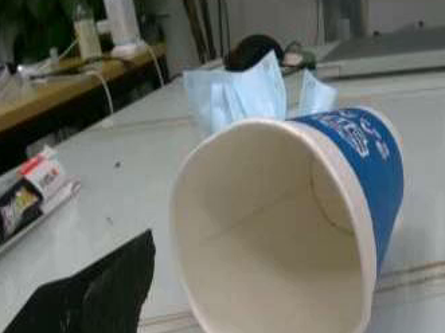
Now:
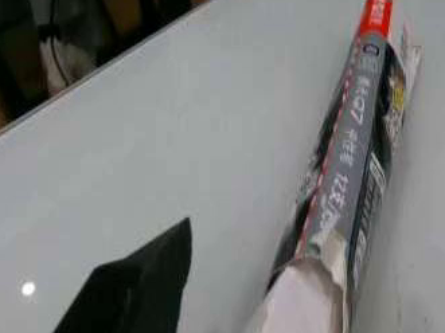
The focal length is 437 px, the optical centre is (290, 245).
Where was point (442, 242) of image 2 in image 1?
[24, 249]
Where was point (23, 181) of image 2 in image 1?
out of view
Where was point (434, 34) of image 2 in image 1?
[92, 170]
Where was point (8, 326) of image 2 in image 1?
out of view
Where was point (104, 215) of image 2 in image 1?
out of view
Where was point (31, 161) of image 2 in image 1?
out of view
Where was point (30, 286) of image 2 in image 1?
out of view
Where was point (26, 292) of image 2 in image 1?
out of view
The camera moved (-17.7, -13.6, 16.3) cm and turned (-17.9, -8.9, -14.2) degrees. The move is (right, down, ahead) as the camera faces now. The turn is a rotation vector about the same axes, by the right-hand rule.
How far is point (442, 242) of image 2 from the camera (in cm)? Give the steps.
Match in image 1: (24, 249)
Lens distortion: small
Without the rotation = (24, 249) rotated by (17.9, 8.9, 14.2) degrees = (119, 56)
Disparity in x = 119 - 442 = -323 px
Pixels from centre = 119 - 290 = -171 px
Depth = (focal length · move right - pixels from centre · move ahead) / disparity = (437 · (-17.7) - (-171) · 16.3) / (-323) = (-7734.9 - (-2787.3)) / (-323) = -4947.6 / (-323) = 15.3 cm
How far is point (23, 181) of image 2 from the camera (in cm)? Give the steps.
Match in image 1: out of view, so can't triangulate
Depth by eye ≈ 17.4 cm
